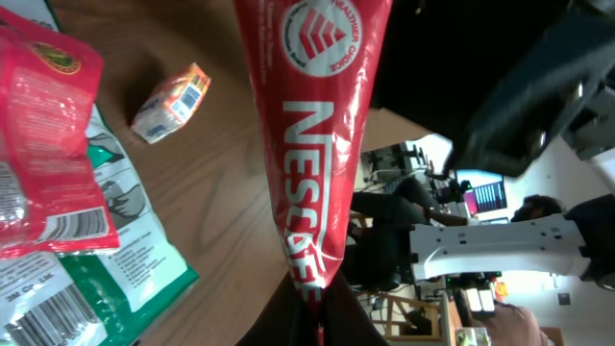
If a marble started at the packet at pixel (165, 113) and rolled straight toward the left edge of the photo, would it cross the photo's centre line?

No

Which image direction, right or left, takes a centred tool toward the red snack bag at pixel (54, 214)?

Left

